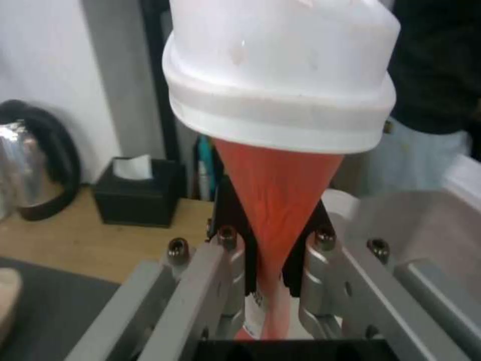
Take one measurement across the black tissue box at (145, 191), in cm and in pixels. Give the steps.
Actual size ≈ 26.0 cm
Edge pixels: (92, 189), (184, 194)
Size in the image = √((184 - 92)² + (194 - 189)²) = 92 px
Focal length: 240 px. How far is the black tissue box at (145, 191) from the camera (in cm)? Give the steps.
Depth = focal length · actual size / size in the image = 240 · 26.0 / 92 = 67.8 cm
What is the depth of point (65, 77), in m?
0.624
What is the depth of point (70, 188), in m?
0.741
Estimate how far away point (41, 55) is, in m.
0.606
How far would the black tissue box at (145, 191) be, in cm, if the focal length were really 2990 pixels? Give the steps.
Depth = focal length · actual size / size in the image = 2990 · 26.0 / 92 = 845.0 cm
